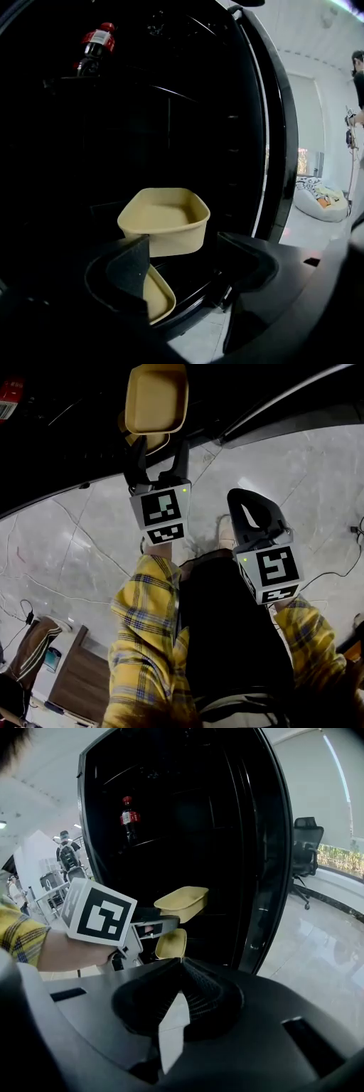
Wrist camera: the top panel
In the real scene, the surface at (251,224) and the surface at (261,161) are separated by 11.0 cm, point to point.
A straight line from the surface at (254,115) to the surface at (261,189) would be 11.6 cm long.
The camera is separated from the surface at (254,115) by 12.8 cm.
